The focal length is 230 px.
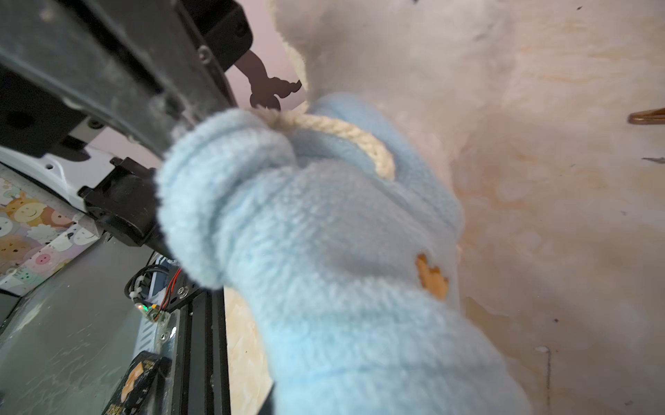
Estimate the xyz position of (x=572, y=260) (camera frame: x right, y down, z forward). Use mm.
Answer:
(185, 44, 172)

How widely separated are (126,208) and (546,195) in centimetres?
43.4

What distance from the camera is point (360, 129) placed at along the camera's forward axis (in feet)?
0.27

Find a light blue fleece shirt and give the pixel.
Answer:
[324, 251]

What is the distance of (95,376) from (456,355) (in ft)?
1.47

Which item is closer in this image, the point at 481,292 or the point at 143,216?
the point at 481,292

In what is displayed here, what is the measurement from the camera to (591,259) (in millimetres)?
168

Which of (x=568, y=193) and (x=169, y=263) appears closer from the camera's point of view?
(x=568, y=193)

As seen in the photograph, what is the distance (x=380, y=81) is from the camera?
0.10 metres

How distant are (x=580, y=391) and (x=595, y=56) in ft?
1.15

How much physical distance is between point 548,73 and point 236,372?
488 millimetres

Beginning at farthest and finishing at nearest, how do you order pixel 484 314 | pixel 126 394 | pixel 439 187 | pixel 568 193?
1. pixel 126 394
2. pixel 568 193
3. pixel 484 314
4. pixel 439 187

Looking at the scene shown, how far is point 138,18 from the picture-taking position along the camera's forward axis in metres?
0.05

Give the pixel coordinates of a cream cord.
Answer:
[345,135]

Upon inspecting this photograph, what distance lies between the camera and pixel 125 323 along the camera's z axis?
339 mm

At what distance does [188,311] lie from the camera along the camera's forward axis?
0.31 metres

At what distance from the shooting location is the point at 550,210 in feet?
0.65

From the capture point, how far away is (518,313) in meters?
0.17

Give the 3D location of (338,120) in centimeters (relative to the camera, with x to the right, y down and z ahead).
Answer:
(0.5, -2.4, 7.9)
